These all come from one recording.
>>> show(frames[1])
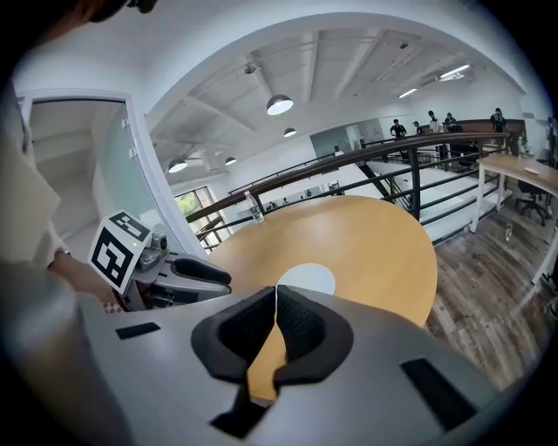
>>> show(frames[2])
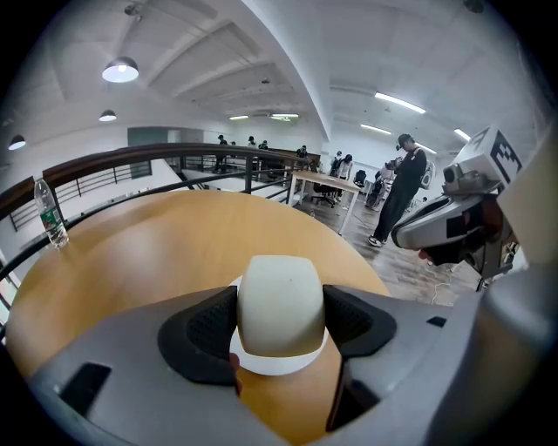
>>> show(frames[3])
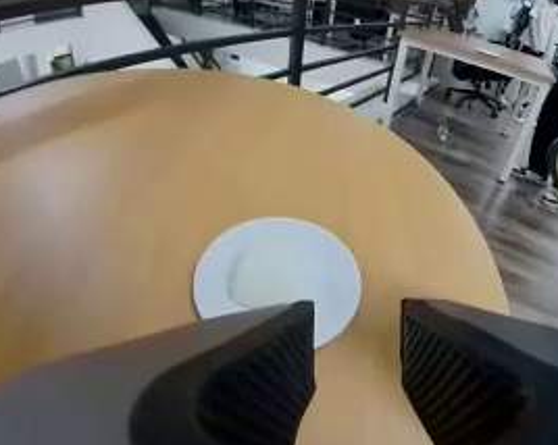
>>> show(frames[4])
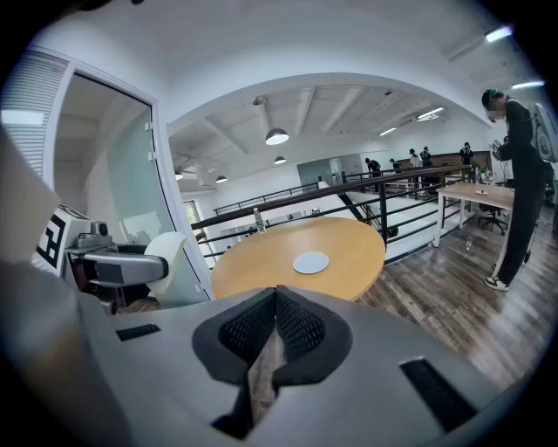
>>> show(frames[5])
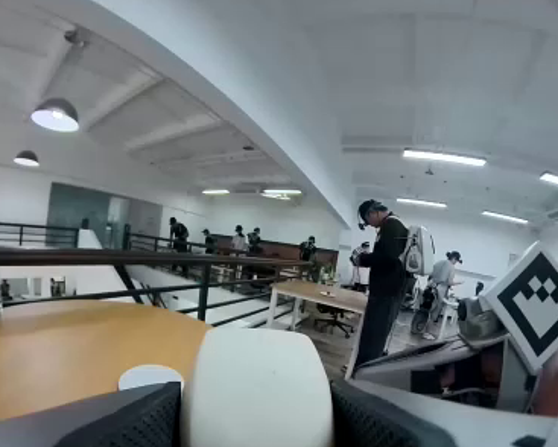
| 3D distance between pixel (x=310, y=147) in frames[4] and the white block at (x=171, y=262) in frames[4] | 725.7 cm |
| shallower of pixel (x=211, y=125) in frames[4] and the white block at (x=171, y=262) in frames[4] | The white block at (x=171, y=262) in frames[4] |
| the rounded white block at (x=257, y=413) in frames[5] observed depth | 5.9 cm |
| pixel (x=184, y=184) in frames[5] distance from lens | 744.3 cm |
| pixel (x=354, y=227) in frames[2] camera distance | 233.9 cm |
